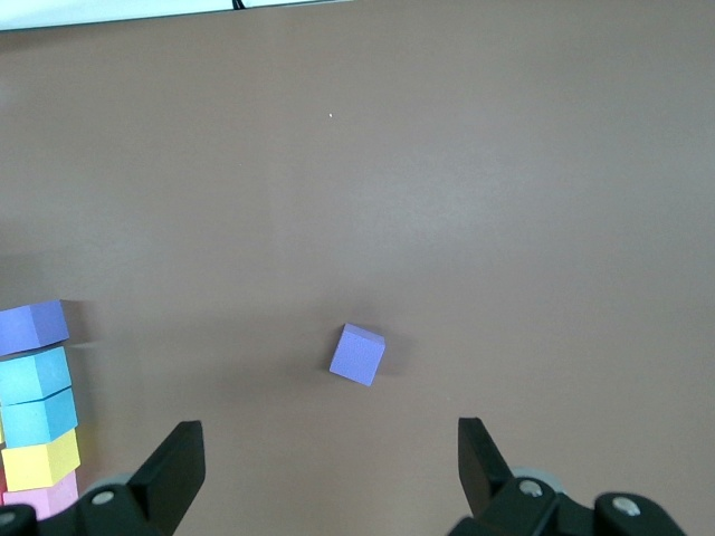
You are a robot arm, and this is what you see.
### Which direction, left or right, in the image should the light blue block near (34, 376) be carried to place it onto the purple block near (361, 348)?
1: right 2: left
1: right

### If the pink cube near (48, 501) should be pushed away from the purple block near (361, 348), do the fingers go on its right or left side in the camera image?
1: left 2: right
2: right

### If the pink cube near (48, 501) were pushed sideways toward the image's nearest edge, would it go right or left?
1: right 2: left
2: left

